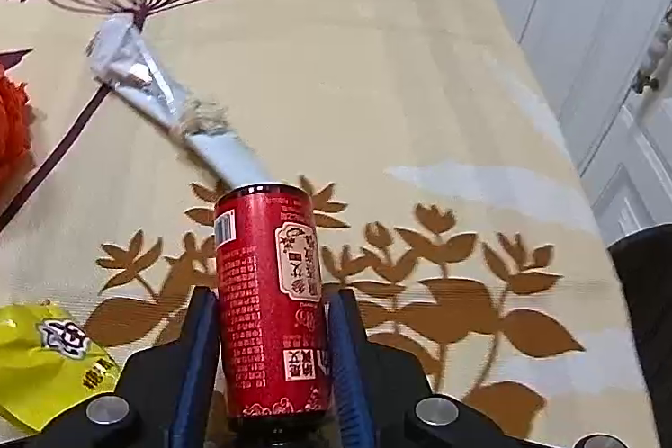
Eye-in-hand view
Suppose the image were accidentally flipped left-to-right. On which side of centre would the yellow wrapper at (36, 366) then be, right or left? right
Where should a robot be, left or right of the yellow wrapper, to push it away from the side edge of the picture it's nearest? left
